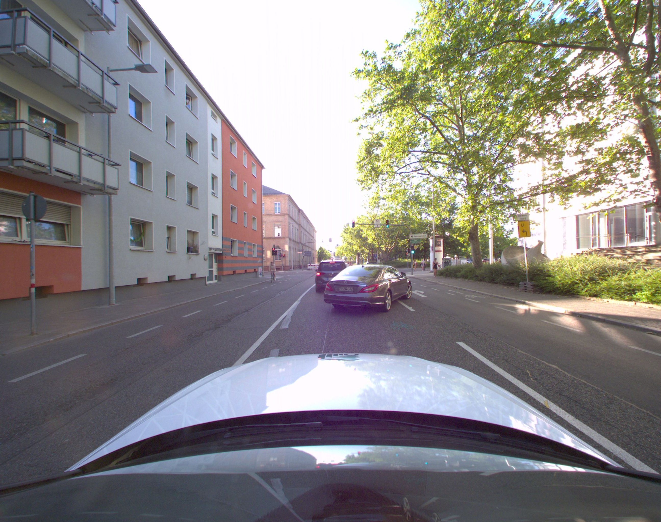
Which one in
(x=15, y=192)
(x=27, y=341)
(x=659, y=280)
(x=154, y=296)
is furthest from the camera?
(x=154, y=296)

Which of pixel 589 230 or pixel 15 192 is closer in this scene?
pixel 15 192

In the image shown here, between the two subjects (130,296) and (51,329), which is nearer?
(51,329)

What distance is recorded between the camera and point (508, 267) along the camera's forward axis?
42.0 ft

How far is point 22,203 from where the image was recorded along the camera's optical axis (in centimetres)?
695

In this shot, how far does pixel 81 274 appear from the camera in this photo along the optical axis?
820 cm

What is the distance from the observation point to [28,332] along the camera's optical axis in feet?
18.7

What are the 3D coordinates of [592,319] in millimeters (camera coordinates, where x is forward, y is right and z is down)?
(6532, 6798, 1554)

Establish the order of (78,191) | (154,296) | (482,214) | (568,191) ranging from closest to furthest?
(78,191)
(568,191)
(154,296)
(482,214)

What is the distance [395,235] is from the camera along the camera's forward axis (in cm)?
5964

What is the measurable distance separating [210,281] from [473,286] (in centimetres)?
1678

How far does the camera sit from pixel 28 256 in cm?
680

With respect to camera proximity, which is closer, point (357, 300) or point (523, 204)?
point (357, 300)

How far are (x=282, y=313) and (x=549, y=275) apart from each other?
36.5 feet

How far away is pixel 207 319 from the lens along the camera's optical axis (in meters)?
7.09

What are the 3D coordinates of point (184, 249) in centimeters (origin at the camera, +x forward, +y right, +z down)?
(1371, -836, -53)

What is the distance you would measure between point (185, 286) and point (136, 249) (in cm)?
367

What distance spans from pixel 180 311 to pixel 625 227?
29.7m

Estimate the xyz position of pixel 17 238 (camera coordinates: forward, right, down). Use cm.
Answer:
(685, -880, -58)

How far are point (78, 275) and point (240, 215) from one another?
46.7ft

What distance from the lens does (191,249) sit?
14.3m

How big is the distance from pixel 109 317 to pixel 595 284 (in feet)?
52.0

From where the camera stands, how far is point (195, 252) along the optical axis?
48.1 ft
